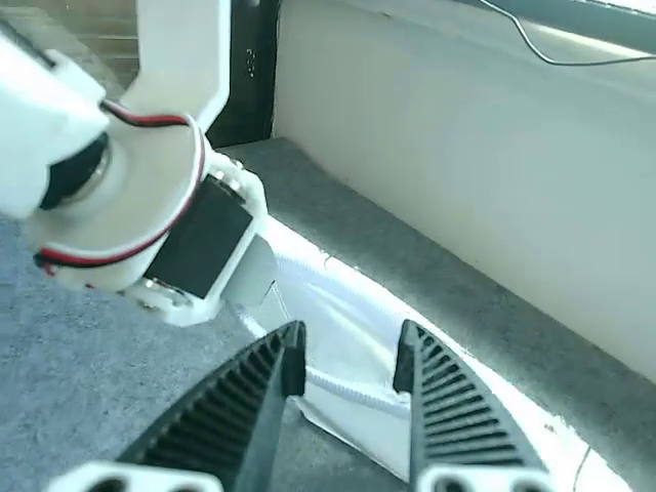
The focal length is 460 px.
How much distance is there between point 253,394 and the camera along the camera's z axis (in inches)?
3.83

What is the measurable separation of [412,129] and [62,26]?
446 mm

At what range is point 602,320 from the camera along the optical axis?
18.08 inches

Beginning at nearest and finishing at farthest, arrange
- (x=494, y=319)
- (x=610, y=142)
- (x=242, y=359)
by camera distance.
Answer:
(x=242, y=359) < (x=610, y=142) < (x=494, y=319)

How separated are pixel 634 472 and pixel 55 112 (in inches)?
17.48

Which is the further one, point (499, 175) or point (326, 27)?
point (326, 27)

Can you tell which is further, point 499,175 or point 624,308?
point 499,175

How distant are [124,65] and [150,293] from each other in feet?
2.004

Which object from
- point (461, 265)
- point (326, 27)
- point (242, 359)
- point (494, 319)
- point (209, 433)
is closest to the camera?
point (209, 433)

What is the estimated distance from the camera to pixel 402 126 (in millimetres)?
575

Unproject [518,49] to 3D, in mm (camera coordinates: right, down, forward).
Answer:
(155, -171, 404)

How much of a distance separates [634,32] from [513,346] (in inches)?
11.22

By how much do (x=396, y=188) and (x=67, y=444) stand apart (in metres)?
0.450

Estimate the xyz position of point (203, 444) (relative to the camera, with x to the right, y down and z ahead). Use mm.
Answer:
(-24, 35, 83)

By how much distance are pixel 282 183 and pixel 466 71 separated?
28.1 cm

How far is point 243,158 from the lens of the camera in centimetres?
68.6

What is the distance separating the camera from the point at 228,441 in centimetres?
8.4

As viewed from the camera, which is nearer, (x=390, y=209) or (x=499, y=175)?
(x=499, y=175)

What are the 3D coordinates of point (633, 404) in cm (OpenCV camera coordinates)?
(26.4, 14.2, 41.5)

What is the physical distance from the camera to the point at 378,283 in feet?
1.644

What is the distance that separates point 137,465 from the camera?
74 millimetres

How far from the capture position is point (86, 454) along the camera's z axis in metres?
0.316

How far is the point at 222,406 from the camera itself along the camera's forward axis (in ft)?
0.302
